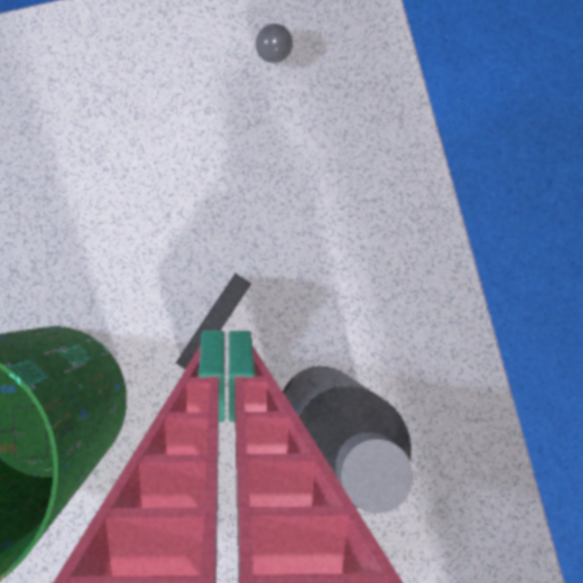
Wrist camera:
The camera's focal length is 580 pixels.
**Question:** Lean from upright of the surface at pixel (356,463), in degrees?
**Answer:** About 89 deg

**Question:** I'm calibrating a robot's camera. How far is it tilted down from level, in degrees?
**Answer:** About 84 deg

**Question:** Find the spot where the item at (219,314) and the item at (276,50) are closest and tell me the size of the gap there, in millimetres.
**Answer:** About 146 mm

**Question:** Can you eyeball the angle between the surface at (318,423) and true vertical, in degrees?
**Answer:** About 28 deg

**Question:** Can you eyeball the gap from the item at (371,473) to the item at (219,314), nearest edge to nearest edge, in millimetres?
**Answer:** About 57 mm

